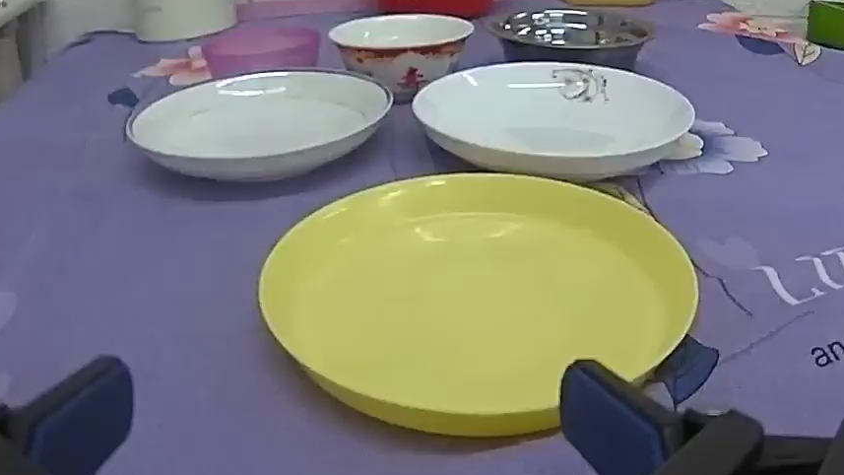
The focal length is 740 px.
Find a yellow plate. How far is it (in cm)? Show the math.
Position in the image: (443, 301)
Opposite edges: (260, 305), (696, 305)
Span in the image = 696 - 260 = 436 px
Actual span ≈ 17.3 cm
Depth = focal length * actual span / span in the image = 740 * 17.3 / 436 = 29.4 cm
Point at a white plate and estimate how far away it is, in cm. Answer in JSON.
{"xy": [251, 127], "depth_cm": 50.3}
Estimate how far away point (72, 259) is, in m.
0.361
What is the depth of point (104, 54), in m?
0.807
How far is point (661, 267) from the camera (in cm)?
29.8
